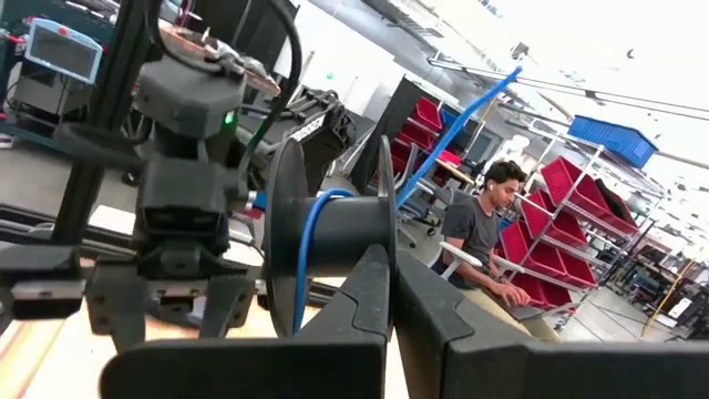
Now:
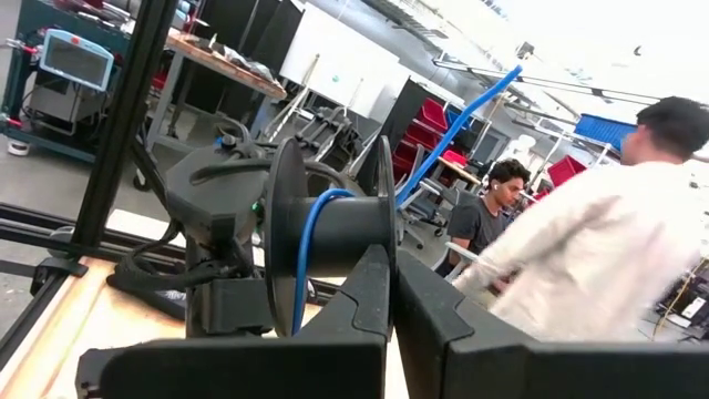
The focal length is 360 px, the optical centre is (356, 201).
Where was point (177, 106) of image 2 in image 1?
hidden
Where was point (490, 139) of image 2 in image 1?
[483, 138]
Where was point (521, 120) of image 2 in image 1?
[514, 120]
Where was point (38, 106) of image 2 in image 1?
[23, 98]
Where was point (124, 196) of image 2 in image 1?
[111, 192]
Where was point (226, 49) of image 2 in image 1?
[219, 43]
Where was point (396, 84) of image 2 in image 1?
[390, 83]
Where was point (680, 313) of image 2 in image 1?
[667, 313]
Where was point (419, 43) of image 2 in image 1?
[414, 42]
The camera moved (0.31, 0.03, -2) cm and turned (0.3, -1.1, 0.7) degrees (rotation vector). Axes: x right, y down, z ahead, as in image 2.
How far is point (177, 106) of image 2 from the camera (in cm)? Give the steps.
Same point in image 1: hidden, so can't triangulate
Depth by eye: about 279.6 cm
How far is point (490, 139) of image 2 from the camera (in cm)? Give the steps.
Same point in image 1: (483, 138)
Lens distortion: small
Corrected for the turn = (483, 138) rotated by (-0.3, 1.1, -0.7) degrees = (490, 138)
Parallax in y = 138 - 139 = -1 px, too small to triangulate
Depth by eye: about 513.6 cm
